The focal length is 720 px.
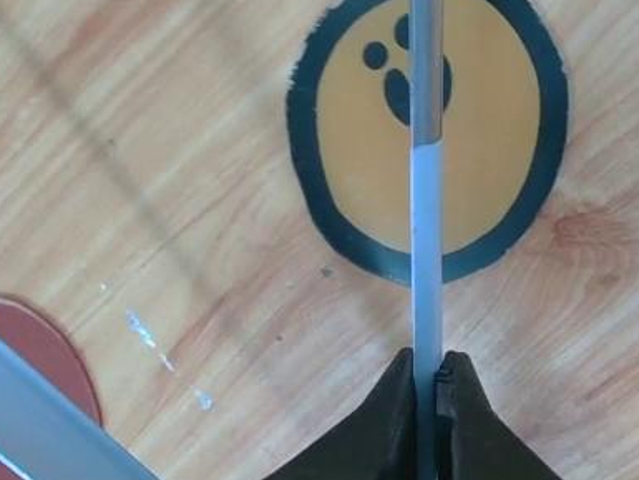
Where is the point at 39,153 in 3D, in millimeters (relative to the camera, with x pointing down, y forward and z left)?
(-28, 260, 90)

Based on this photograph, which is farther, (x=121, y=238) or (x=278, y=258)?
(x=121, y=238)

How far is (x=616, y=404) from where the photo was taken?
7.66 inches

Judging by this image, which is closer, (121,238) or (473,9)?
(473,9)

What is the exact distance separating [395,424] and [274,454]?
0.501 ft

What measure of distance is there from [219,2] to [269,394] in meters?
0.12

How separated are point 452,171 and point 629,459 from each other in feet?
0.33

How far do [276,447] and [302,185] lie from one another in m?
0.09

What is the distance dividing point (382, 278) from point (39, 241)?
123mm

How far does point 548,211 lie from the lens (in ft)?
0.64

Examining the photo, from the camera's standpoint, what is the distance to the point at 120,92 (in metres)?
0.24

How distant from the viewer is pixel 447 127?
0.20m

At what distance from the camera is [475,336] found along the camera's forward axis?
209 mm

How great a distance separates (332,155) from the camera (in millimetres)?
217

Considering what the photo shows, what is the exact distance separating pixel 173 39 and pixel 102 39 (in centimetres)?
2.5

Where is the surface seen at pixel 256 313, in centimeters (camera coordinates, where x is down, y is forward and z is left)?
(2.4, 23.7, 1.9)

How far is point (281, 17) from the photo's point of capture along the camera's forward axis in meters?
0.22

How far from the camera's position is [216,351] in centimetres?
24.5

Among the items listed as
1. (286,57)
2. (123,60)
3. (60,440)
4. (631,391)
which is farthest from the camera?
(123,60)

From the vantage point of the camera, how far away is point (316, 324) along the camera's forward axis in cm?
22.9

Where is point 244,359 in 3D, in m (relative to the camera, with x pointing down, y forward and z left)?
(0.039, 0.242, 0.023)

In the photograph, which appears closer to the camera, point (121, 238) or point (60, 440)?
point (60, 440)

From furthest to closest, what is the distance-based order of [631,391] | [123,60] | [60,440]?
[123,60] → [631,391] → [60,440]
